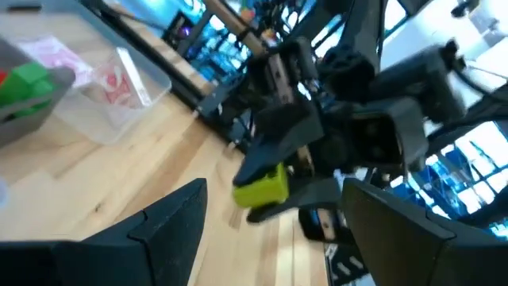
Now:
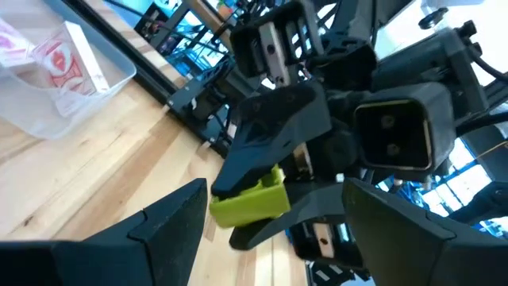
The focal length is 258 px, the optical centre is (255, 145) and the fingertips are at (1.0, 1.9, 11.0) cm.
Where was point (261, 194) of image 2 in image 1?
[267, 184]
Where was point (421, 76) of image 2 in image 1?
[406, 89]
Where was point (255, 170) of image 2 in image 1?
[263, 167]
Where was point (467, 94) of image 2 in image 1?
[442, 104]
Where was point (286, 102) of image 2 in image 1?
[289, 115]
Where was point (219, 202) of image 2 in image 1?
[238, 189]
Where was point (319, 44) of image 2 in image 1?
[314, 70]
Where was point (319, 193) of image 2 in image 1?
[316, 185]
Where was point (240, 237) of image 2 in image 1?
[254, 213]
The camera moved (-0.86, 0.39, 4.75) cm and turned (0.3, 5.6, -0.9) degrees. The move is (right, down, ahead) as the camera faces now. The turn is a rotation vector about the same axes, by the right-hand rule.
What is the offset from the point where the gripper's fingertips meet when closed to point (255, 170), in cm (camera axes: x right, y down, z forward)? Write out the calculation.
In image 1: (263, 167)
Lens distortion: small, but the point shifts too little to triangulate reliably
Estimated depth ≈ 12.2 cm
Right of the camera = (x - centre x) × depth / focal length = (255 - 255) × 12.2 / 258 = 0.0 cm
Down from the camera = (y - centre y) × depth / focal length = (170 - 145) × 12.2 / 258 = 1.2 cm
From the fingertips = (right, down, depth) - fingertips = (0.0, 1.2, 12.2) - (1.0, 1.9, 11.0) = (-1.0, -0.7, 1.2) cm
Is that point where the fingertips would close? maybe
